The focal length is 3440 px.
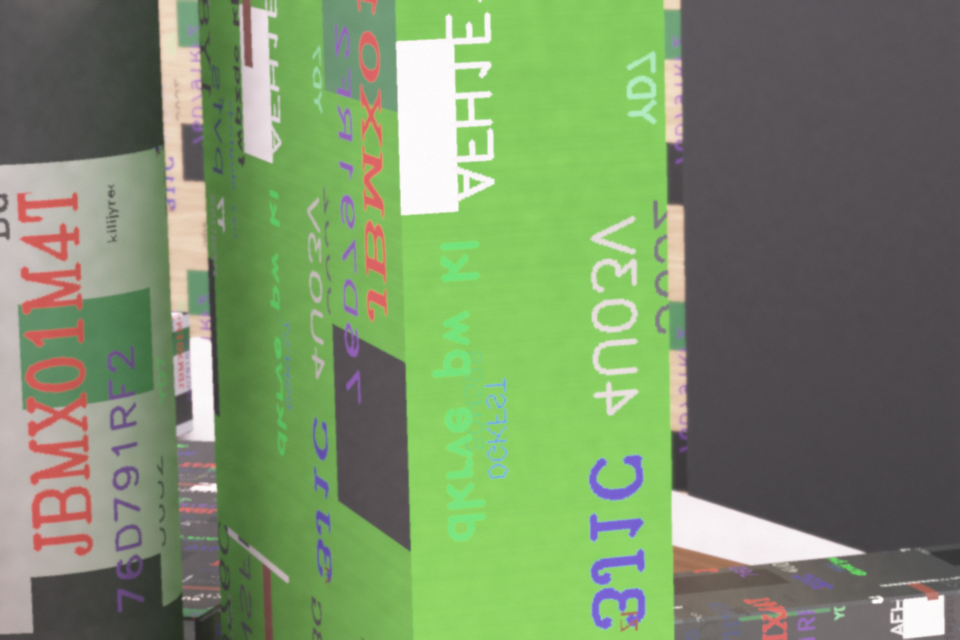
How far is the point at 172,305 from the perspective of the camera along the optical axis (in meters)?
3.806

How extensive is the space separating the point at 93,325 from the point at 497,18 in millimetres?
152

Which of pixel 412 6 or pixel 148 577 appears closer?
pixel 412 6

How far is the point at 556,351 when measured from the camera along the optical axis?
71.0 centimetres

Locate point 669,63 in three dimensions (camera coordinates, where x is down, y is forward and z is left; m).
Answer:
(-0.257, 3.448, -0.190)

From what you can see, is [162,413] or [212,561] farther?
[212,561]

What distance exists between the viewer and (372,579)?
73.6cm

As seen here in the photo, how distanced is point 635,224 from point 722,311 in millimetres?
854

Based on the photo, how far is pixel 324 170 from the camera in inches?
29.44

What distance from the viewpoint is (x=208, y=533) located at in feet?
3.167

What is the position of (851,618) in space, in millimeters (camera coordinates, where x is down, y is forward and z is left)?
(71, 815, -88)

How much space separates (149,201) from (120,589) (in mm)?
92

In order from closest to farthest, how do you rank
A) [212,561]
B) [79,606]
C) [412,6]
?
[412,6]
[79,606]
[212,561]

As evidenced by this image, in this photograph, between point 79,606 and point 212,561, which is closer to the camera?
point 79,606

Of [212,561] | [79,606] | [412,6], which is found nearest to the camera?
[412,6]

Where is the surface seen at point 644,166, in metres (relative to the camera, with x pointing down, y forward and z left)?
(-0.032, 0.710, -0.034)

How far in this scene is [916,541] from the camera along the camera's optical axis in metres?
1.448

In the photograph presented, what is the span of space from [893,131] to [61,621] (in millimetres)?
700

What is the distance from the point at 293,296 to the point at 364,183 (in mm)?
68

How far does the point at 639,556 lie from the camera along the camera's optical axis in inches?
28.46

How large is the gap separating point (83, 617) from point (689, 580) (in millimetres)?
148

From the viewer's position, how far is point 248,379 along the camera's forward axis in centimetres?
82.6

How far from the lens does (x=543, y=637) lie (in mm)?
719
